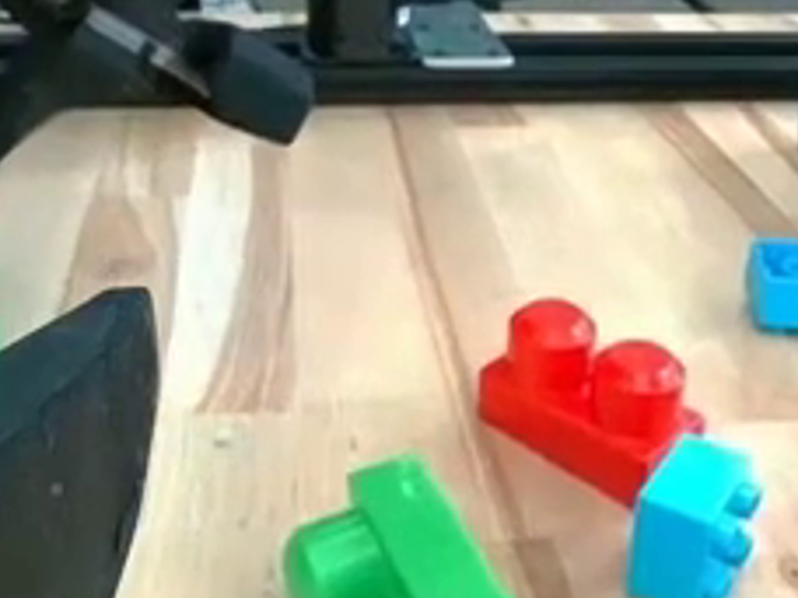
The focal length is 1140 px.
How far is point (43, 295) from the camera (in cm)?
42.3
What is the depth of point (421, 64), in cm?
62.7
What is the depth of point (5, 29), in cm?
64.6
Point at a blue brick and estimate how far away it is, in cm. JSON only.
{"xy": [691, 512], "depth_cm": 27.8}
